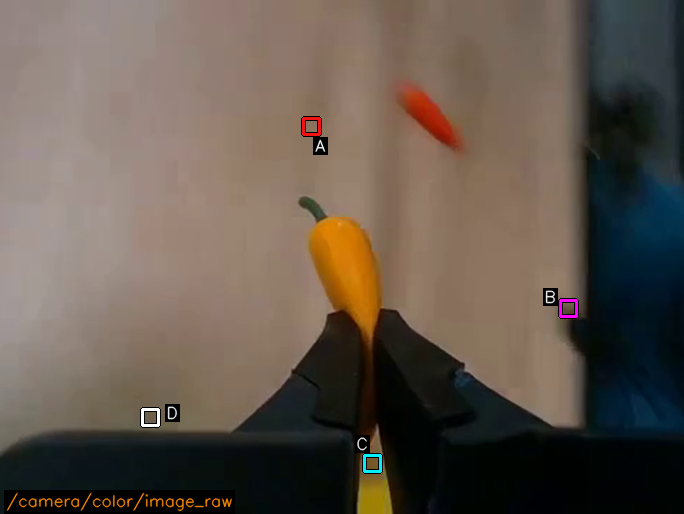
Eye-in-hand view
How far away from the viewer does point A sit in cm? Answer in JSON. {"value_cm": 27.2}
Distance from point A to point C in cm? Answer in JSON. {"value_cm": 19.6}
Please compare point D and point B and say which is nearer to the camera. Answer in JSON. {"value": "point D"}
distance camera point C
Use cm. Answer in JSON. {"value_cm": 25.9}
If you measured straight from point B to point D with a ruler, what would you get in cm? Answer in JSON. {"value_cm": 29.6}
